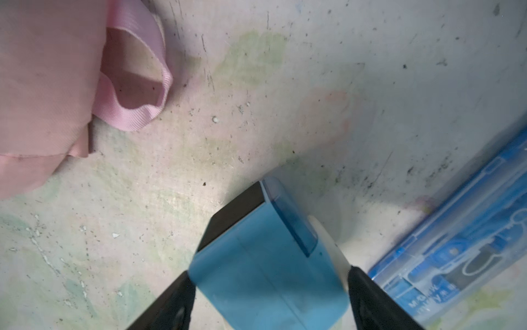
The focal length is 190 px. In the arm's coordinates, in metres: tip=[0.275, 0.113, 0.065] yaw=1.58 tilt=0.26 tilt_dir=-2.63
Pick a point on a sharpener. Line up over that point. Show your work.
Sharpener: at (271, 257)
Going straight down, the gripper lands at: (266, 278)
Gap right in the image ≈ 0.003 m
Gap up in the image ≈ 0.018 m
Image right, in the arm's axes = (cos(yaw), sin(yaw)) = (cos(1.58), sin(1.58)) = (-0.009, 1.000)
Image up, in the arm's axes = (-sin(yaw), cos(yaw)) = (-1.000, -0.009)
Move = gap right · image right + gap up · image up = 0.003 · (-0.009, 1.000) + 0.018 · (-1.000, -0.009) = (-0.018, 0.003) m
New position = tip + move = (0.275, 0.113) + (-0.018, 0.003) = (0.257, 0.116) m
Distance to move = √((-0.018)² + 0.003²) = 0.018 m
Already lined up (within 0.02 m)? 0.018 < 0.02, so yes
